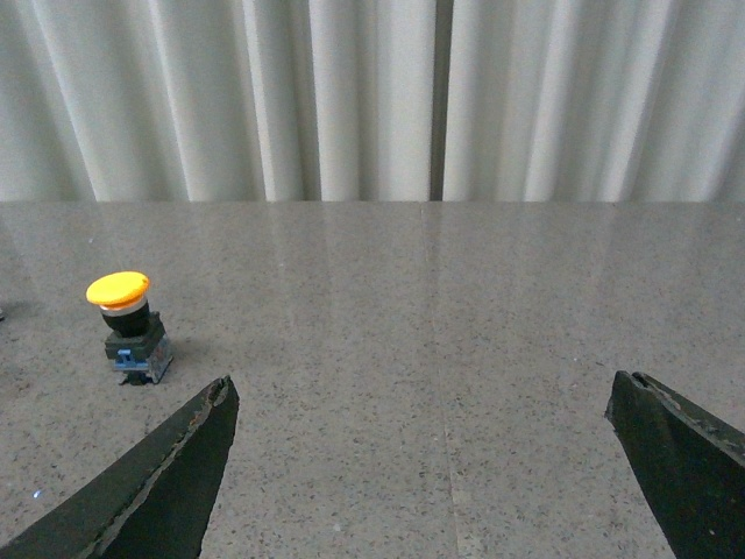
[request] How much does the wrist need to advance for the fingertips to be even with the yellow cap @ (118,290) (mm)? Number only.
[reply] 187
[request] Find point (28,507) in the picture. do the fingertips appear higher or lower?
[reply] higher
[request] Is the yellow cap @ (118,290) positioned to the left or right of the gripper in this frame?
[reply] left
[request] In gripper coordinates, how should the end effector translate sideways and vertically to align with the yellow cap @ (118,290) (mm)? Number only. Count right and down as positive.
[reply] [-178, 87]
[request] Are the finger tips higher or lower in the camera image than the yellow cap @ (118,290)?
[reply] lower
